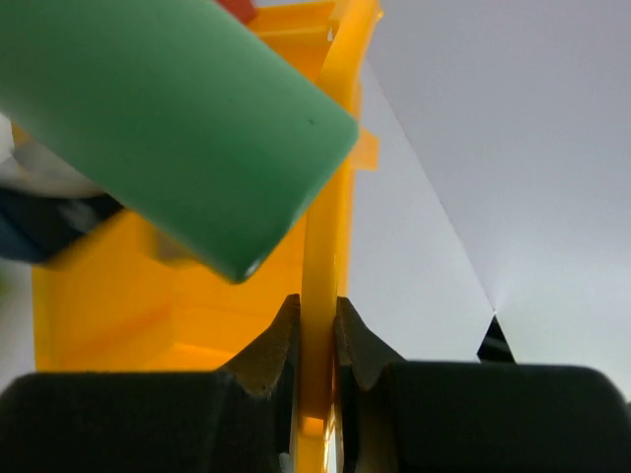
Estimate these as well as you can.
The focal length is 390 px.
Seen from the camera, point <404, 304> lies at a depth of 697 millimetres.
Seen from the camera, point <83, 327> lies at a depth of 188 millimetres.
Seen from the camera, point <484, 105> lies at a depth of 603 millimetres.
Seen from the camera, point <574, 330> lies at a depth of 804 millimetres.
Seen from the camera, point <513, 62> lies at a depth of 542 millimetres.
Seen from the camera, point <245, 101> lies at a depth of 90 millimetres.
